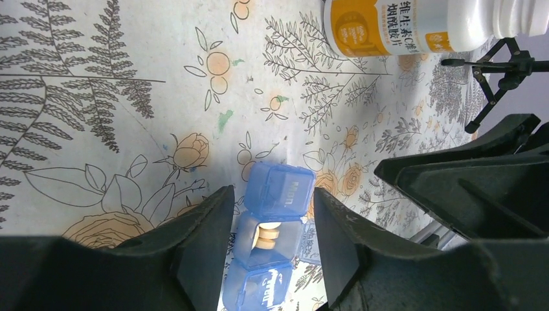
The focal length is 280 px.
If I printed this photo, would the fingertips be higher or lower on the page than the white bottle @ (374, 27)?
lower

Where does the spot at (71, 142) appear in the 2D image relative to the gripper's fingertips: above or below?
above

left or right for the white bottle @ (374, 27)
right

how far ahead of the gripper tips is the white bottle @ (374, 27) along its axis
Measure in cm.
7

